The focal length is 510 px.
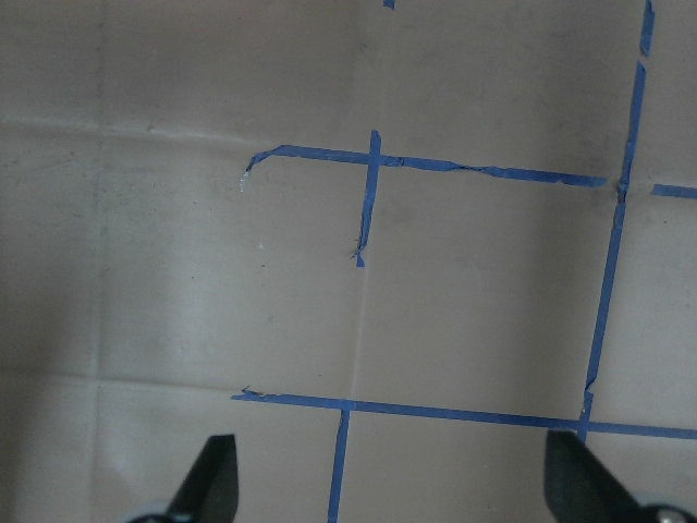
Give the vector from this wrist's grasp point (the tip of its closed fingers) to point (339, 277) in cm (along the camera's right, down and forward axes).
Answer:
(-2.3, -4.3, 32.7)

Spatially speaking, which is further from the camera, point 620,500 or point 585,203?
point 585,203

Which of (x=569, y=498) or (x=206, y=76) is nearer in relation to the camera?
(x=569, y=498)

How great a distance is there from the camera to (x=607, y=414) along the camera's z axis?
509mm

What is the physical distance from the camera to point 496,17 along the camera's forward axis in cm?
45.9

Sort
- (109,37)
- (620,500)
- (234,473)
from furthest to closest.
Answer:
(109,37)
(234,473)
(620,500)

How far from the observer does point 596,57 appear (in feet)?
1.53

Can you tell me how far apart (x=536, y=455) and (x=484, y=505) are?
74 millimetres

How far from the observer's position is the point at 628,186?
0.48 meters

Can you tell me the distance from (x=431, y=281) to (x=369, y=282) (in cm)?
6.0

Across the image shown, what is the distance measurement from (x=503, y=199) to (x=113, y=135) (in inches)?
14.49

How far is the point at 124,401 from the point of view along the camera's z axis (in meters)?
0.50

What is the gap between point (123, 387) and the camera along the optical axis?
0.50 metres

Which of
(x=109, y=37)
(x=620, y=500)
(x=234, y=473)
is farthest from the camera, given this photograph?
(x=109, y=37)

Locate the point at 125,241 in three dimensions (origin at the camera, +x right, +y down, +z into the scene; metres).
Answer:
(-0.212, -0.019, 0.478)

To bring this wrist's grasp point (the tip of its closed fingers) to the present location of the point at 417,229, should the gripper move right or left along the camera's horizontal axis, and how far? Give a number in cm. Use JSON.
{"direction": "right", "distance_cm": 5.2}

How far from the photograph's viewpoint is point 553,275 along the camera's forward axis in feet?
1.61

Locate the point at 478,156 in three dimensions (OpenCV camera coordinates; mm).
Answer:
(120, -99, 475)

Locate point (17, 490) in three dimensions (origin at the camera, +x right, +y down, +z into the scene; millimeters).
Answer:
(-336, 232, 507)

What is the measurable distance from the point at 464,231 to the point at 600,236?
0.432ft

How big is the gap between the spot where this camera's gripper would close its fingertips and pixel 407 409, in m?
0.36

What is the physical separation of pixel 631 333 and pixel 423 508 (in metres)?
0.27

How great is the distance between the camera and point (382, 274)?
487 mm

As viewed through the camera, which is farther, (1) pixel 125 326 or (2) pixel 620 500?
(1) pixel 125 326

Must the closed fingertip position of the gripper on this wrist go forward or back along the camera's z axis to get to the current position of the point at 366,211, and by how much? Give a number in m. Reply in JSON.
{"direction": "forward", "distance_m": 0.319}

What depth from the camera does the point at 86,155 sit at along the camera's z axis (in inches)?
18.42

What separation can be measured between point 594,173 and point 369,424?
0.33 meters
